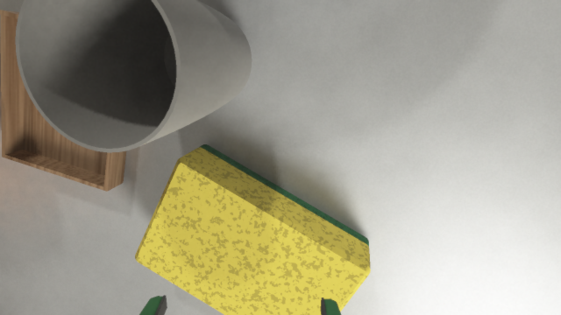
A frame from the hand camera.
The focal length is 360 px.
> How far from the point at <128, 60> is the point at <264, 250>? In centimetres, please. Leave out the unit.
10.3
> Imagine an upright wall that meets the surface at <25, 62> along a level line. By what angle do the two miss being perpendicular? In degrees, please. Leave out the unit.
89
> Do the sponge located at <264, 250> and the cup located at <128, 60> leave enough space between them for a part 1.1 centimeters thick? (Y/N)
Y
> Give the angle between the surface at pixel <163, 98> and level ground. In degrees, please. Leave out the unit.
86
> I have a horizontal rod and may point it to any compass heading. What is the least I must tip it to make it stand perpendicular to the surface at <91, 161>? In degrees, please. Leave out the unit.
90
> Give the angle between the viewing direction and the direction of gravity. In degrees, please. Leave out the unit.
20
